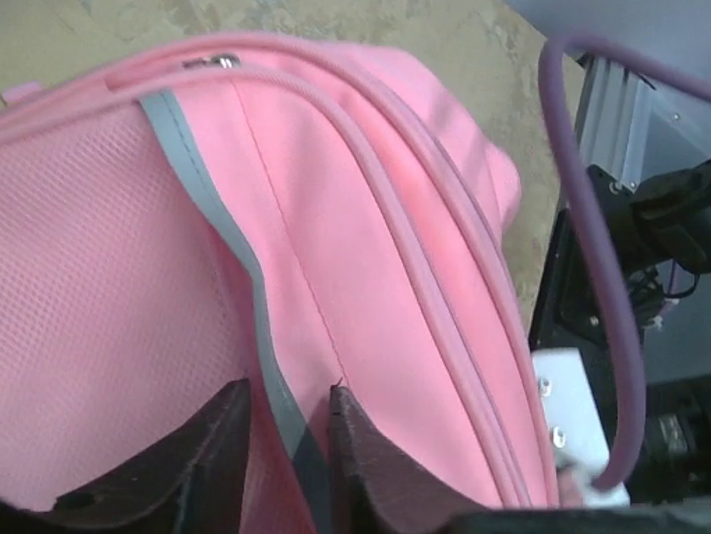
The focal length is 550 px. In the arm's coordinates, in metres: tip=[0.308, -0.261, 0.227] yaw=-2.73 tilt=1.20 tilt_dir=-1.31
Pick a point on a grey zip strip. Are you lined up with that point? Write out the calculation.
Grey zip strip: pixel (162, 108)
Going straight down, the gripper lands at: (288, 396)
Error right in the image ≈ -0.042 m
Error up in the image ≈ 0.078 m
Image right, in the arm's axes = (cos(yaw), sin(yaw)) = (cos(-2.73), sin(-2.73)) = (-0.916, -0.400)
Image up, in the arm's axes = (-sin(yaw), cos(yaw)) = (0.400, -0.916)
Move = error right × image right + error up × image up = -0.042 × (-0.916, -0.400) + 0.078 × (0.400, -0.916) = (0.070, -0.055) m
New position = tip + move = (0.308, -0.261) + (0.070, -0.055) = (0.378, -0.316) m
Distance to move = √(0.070² + (-0.055)²) = 0.089 m
Lined up (within 0.02 m)? 0.089 ≥ 0.02, so no
